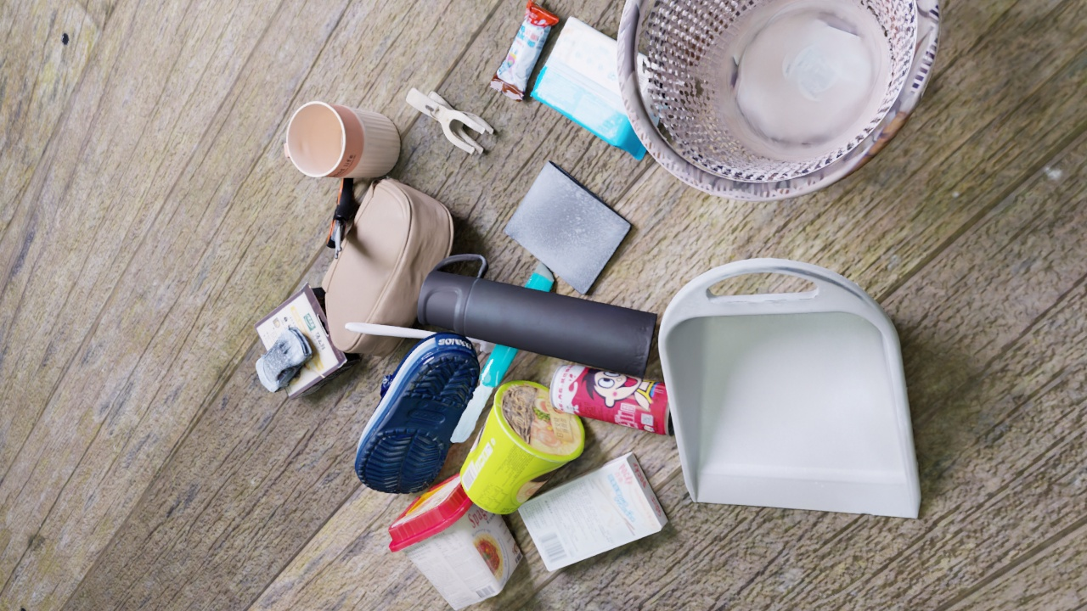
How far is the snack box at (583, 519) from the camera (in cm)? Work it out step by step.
Edges: (533, 543), (651, 487)
True size ≈ 14.5 cm
Size in pixels = √((651 - 533)² + (543 - 487)²) = 131 px
Focal length ≈ 780 px
Depth = focal length · true size / size in pixels = 780 · 14.5 / 131 = 86.3 cm
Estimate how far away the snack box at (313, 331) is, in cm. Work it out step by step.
Edges: (282, 303), (325, 383)
True size ≈ 11.8 cm
Size in pixels = √((325 - 282)² + (383 - 303)²) = 91 px
Depth = focal length · true size / size in pixels = 780 · 11.8 / 91 = 101.1 cm
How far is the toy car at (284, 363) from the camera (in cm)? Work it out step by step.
Edges: (305, 336), (263, 386)
True size ≈ 8.2 cm
Size in pixels = √((305 - 263)² + (386 - 336)²) = 65 px
Depth = focal length · true size / size in pixels = 780 · 8.2 / 65 = 98.4 cm
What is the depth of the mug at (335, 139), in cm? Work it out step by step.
Edges: (286, 132), (399, 154)
True size ≈ 13.5 cm
Size in pixels = √((399 - 286)² + (154 - 132)²) = 115 px
Depth = focal length · true size / size in pixels = 780 · 13.5 / 115 = 91.6 cm
